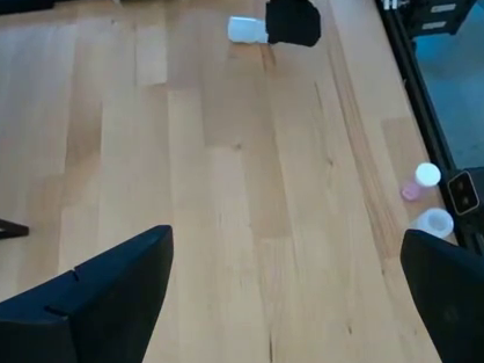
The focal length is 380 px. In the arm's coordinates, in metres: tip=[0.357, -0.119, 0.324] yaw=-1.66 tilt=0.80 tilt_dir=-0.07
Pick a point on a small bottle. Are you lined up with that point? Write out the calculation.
Small bottle: at (427, 176)
Spot straight below the gripper: (273, 330)
Gap right in the picture ≈ 0.168 m
Gap up in the picture ≈ 0.149 m
Picture right, in the arm's axes = (cos(yaw), sin(yaw)) = (cos(-1.66), sin(-1.66)) = (-0.089, -0.996)
Picture up, in the arm's axes = (-sin(yaw), cos(yaw)) = (0.996, -0.089)
Move = gap right * picture right + gap up * picture up = 0.168 * (-0.089, -0.996) + 0.149 * (0.996, -0.089) = (0.133, -0.181) m
New position = tip + move = (0.357, -0.119) + (0.133, -0.181) = (0.490, -0.300) m
Distance to move = sqrt(0.133^2 + (-0.181)^2) = 0.225 m
Lined up (within 0.02 m)? 0.225 >= 0.02, so no
